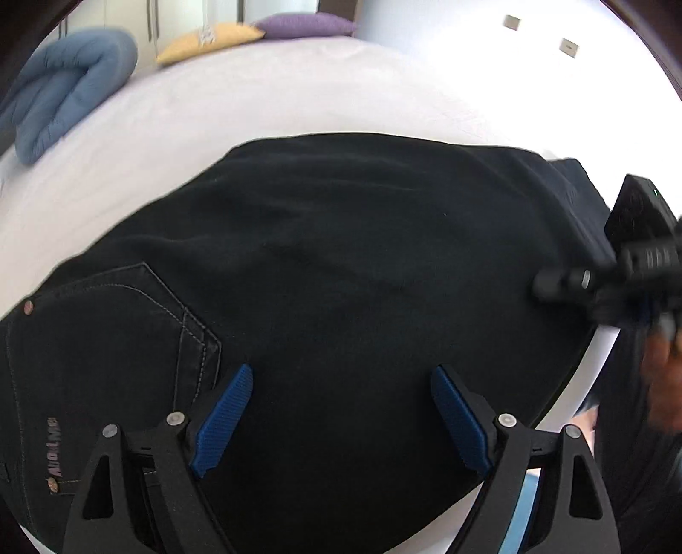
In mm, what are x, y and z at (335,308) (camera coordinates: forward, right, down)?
(129, -3, 8)

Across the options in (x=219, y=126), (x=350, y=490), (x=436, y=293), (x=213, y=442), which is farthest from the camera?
(x=219, y=126)

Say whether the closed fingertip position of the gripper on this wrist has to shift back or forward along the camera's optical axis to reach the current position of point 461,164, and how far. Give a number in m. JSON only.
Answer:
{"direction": "forward", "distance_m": 0.045}

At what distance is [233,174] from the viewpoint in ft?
0.539

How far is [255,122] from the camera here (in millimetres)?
223

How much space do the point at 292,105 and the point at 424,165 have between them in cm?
19.2

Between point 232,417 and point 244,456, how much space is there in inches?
1.31

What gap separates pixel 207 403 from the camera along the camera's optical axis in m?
0.078

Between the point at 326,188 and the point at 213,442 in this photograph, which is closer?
the point at 213,442

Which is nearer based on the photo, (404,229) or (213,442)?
(213,442)

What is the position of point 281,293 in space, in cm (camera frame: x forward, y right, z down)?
(13.3, -3.0, 0.0)

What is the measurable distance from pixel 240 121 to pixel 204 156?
6.9 centimetres

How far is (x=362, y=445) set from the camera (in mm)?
105

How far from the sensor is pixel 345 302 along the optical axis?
0.130 metres

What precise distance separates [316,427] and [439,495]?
0.070 metres

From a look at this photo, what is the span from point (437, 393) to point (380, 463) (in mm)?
41

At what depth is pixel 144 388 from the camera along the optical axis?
4.38 inches

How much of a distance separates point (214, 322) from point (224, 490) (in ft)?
0.294

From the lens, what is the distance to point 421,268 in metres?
0.138

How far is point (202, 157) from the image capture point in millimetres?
191

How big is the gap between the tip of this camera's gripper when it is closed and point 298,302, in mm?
37

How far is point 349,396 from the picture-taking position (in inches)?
4.49

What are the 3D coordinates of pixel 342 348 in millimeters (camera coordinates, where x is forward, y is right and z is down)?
(122, 1, 26)

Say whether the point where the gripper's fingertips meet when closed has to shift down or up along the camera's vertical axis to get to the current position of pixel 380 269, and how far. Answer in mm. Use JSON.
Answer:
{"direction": "up", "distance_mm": 47}

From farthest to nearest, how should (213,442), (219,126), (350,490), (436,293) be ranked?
(219,126), (436,293), (350,490), (213,442)

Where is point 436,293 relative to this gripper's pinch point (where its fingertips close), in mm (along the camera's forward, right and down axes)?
(2, 51, -35)

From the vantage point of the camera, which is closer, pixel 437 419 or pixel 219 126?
pixel 437 419
